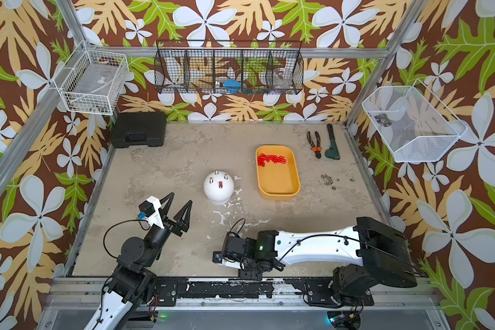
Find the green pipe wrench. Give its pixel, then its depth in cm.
(332, 152), 109.9 cm
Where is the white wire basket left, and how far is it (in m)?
(94, 82), 0.870 m
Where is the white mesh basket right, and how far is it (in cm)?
(416, 130), 82.7 cm
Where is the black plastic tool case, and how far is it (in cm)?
(148, 129), 120.4 cm
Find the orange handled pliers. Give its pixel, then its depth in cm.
(317, 149), 110.9 cm
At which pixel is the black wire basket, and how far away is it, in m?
(205, 67), 0.996 m
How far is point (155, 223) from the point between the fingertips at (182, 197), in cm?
11.1
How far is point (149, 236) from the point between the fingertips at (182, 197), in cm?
14.1
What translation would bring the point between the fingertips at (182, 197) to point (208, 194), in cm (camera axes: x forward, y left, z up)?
17.2, -7.0, -2.4
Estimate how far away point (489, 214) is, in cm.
58.9
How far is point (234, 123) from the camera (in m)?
1.25
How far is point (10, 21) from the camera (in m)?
0.62
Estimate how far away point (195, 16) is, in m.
0.86
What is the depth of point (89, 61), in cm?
93.9
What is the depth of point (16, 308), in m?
0.63
